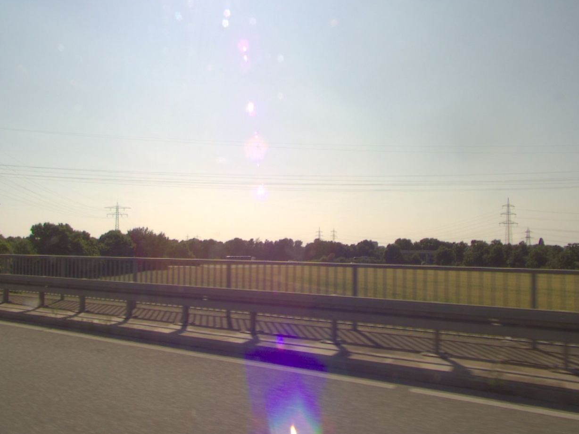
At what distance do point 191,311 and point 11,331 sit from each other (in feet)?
9.44

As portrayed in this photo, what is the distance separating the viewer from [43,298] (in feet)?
30.8

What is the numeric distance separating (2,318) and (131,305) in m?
2.64

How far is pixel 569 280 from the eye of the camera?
581 cm

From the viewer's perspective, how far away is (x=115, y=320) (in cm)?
780

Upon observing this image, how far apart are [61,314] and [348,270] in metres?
5.45

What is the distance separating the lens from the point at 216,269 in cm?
831

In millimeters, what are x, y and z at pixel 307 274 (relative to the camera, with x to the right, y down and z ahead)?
(287, 905, 7566)

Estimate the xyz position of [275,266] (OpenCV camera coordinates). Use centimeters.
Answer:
(-25, 83, 787)

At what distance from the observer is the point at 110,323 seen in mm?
7228

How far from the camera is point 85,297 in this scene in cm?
882

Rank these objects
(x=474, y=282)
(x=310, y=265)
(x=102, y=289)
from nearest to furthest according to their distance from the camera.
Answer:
(x=474, y=282) → (x=310, y=265) → (x=102, y=289)

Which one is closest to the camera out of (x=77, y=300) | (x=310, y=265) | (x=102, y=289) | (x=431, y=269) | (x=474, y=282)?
(x=474, y=282)

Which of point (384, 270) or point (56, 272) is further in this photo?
point (56, 272)

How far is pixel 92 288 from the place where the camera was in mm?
8268

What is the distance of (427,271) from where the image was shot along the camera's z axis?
21.7ft

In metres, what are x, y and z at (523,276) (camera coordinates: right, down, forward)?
(2.98, 0.74, 6.05)

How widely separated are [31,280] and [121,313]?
7.02 ft

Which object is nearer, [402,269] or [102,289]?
[402,269]

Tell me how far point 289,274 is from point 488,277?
2.98 m

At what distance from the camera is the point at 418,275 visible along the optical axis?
660cm

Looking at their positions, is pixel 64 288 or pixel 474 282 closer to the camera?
pixel 474 282

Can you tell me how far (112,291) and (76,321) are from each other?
2.48 ft
